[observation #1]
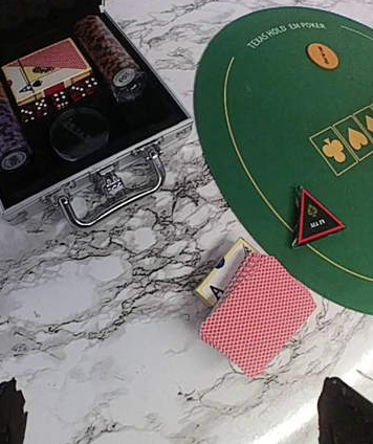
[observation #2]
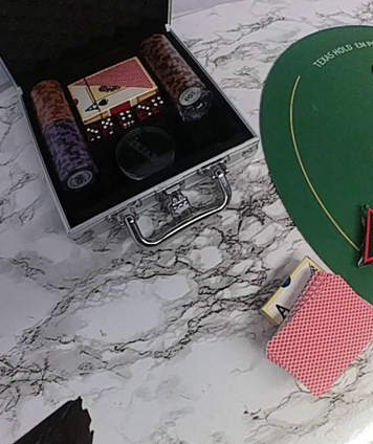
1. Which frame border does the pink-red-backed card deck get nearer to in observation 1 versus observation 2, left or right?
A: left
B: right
A
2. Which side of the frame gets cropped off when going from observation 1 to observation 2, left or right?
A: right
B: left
A
